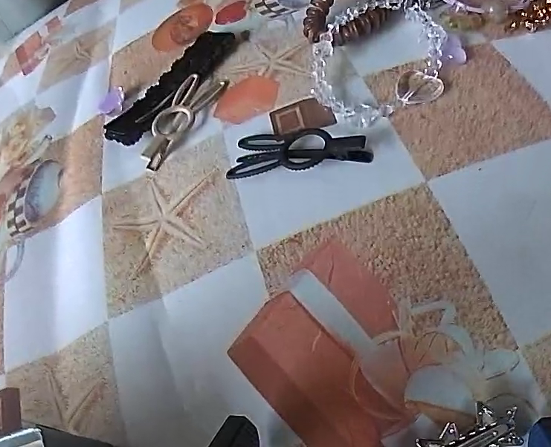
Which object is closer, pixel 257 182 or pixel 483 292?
pixel 483 292

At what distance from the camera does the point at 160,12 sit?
294 millimetres

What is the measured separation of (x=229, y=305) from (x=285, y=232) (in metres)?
0.031

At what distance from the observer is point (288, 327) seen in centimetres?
14.0

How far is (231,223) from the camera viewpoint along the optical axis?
0.168 metres

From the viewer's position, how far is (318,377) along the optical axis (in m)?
0.128

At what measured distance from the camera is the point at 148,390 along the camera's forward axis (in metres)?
0.144

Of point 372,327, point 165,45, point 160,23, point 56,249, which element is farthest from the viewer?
point 160,23

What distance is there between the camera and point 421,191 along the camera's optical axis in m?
0.152

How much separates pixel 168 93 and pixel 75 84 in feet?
0.334

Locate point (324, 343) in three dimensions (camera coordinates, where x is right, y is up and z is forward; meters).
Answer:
(0.014, -0.036, 0.134)

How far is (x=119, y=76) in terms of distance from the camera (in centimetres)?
26.0

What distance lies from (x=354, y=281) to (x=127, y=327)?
8.4cm

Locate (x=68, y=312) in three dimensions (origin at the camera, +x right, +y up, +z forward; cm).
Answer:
(-8.7, -3.2, 17.3)

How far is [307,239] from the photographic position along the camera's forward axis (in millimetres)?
155

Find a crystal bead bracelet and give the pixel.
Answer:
[379,56]

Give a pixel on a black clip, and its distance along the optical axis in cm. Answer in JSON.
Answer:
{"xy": [297, 152], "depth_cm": 17.3}

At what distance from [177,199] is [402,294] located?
0.099m

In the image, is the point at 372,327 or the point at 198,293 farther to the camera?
the point at 198,293
